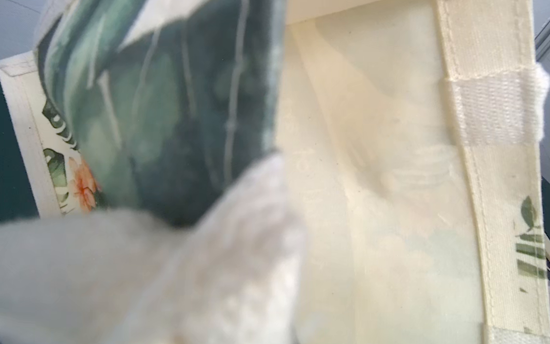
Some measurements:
Looking through the camera, the point at [415, 230] is about 6.7 inches away.
Looking through the camera, the point at [0, 46] is about 19.3 inches away.
Looking through the camera, the point at [536, 144] is about 5.5 inches away.
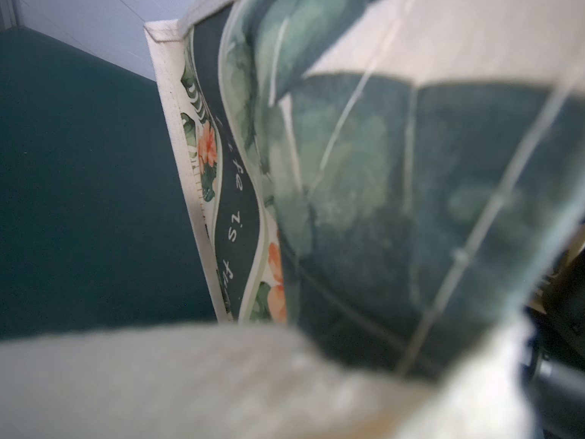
Looking through the camera, the point at [128, 137] is about 16.2 inches away.
Looking through the camera, the point at [333, 32] is about 2.3 inches away.
Looking through the camera, the point at [66, 74] is about 17.0 inches away.
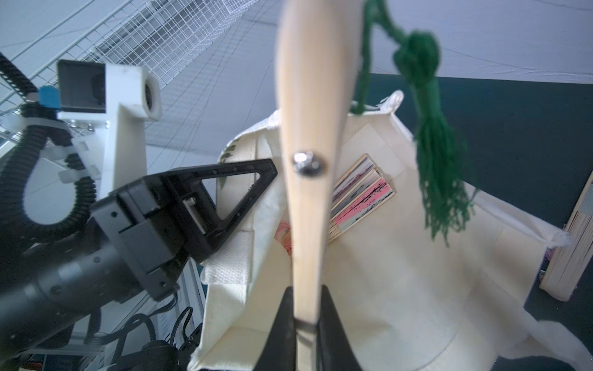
Looking through the camera, the point at [115, 220] is about 4.4 inches away.
Looking through the camera, the point at [216, 307] is about 6.0 inches away.
Looking through the camera, the point at [152, 109] is about 5.8 inches away.
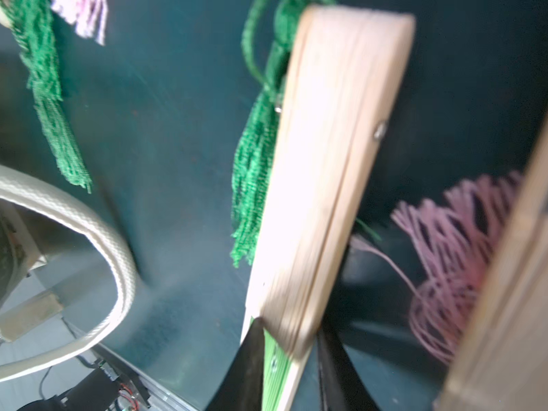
Looking through the camera, the point at [460, 306] is about 2.4 inches away.
Looking through the camera, the point at [160, 67] is about 3.5 inches away.
Looking through the camera, the point at [264, 18] is about 2.4 inches away.
